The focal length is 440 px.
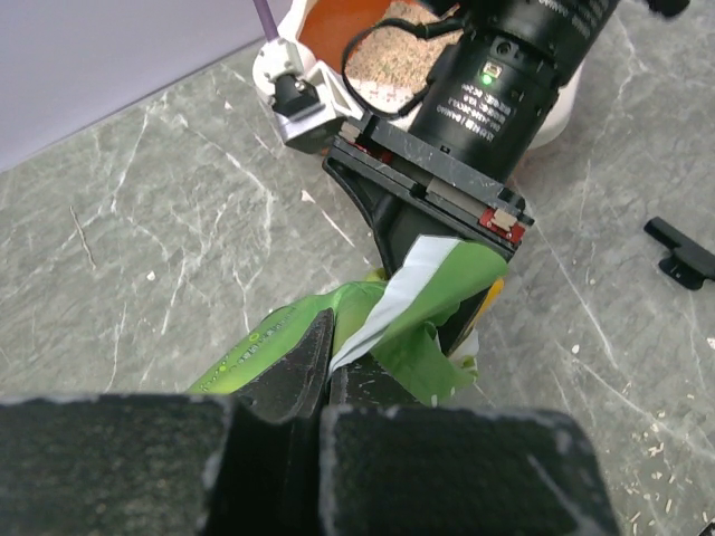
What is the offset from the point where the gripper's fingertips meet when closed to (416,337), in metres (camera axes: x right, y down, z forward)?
(0.027, 0.006, 0.004)

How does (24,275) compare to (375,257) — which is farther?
(24,275)

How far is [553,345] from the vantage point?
0.36 meters

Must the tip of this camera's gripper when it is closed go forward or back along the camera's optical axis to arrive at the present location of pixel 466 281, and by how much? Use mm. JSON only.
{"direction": "back", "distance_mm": 25}

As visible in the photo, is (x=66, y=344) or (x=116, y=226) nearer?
(x=66, y=344)

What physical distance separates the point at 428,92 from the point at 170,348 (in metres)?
0.32

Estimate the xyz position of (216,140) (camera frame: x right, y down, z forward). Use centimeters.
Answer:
(-17.0, -15.9, 53.0)

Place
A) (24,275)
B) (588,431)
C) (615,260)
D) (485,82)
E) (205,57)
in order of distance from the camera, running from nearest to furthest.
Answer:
1. (485,82)
2. (588,431)
3. (615,260)
4. (24,275)
5. (205,57)

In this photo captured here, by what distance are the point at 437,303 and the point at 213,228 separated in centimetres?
38.8

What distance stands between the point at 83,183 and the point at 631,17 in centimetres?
72.5

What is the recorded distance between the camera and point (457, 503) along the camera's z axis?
29 mm

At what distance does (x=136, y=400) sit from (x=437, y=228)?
0.604 ft

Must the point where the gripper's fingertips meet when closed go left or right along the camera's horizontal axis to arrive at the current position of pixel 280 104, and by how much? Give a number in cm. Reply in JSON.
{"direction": "left", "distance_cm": 3.6}

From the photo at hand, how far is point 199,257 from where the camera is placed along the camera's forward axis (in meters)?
0.44

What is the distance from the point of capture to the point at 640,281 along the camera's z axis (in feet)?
1.24

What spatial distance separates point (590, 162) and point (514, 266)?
0.16m

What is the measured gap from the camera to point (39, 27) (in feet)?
1.61

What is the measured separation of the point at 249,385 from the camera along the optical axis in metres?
0.09

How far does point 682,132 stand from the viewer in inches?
18.09

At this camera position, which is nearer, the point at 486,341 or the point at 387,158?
the point at 387,158

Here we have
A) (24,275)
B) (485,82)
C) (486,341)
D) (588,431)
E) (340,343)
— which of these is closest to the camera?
(340,343)

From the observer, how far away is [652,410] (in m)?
0.33

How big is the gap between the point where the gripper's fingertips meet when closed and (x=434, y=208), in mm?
81

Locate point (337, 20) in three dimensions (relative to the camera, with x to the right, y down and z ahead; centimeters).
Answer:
(-2.0, -28.2, 48.9)

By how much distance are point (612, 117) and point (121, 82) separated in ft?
2.01

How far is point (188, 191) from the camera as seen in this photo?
19.34 inches

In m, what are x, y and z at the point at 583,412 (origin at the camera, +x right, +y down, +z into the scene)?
(0.173, 0.108, 0.330)
